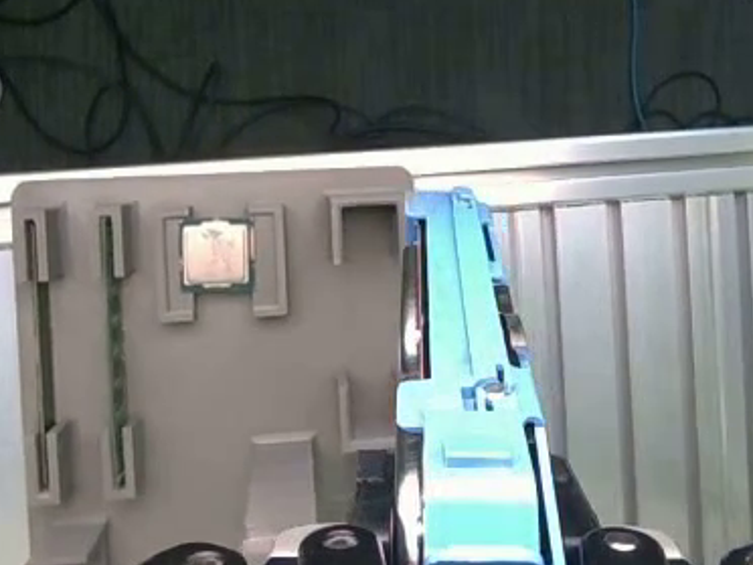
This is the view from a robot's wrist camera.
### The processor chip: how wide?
about 1.4 inches

